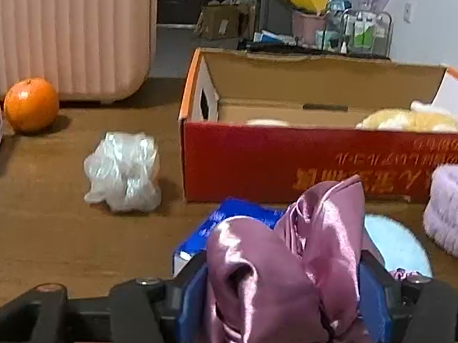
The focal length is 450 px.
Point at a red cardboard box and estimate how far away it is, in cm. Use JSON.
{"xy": [348, 163], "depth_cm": 35.2}
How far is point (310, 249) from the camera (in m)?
0.15
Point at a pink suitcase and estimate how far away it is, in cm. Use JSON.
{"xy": [40, 6], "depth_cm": 44.2}
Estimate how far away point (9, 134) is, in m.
0.43
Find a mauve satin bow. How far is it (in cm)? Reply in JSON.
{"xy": [288, 278], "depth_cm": 12.6}
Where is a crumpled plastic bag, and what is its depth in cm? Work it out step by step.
Pixel: (122, 172)
Opposite edges: (120, 132), (123, 213)
Apparent size = sqrt((123 - 120)^2 + (213 - 132)^2) = 81 px
Physical size: about 6.1 cm
Depth = focal length * physical size / apparent size = 450 * 6.1 / 81 = 33.9 cm
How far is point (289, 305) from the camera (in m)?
0.12
